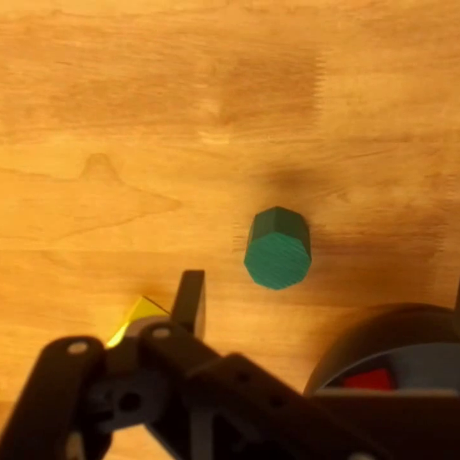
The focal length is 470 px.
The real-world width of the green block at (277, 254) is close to 4 cm.
